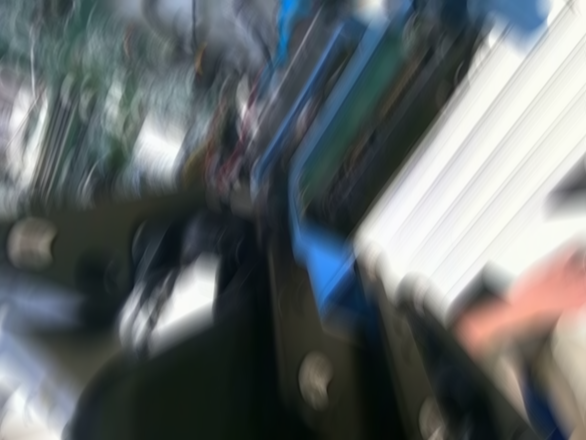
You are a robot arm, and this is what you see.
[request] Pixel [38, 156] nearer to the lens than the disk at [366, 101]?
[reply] No.
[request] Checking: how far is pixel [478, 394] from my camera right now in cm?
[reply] 8.8
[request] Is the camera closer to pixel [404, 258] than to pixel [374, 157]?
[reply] No.
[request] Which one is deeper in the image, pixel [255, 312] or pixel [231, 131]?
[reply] pixel [231, 131]
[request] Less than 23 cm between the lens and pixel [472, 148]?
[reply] No.
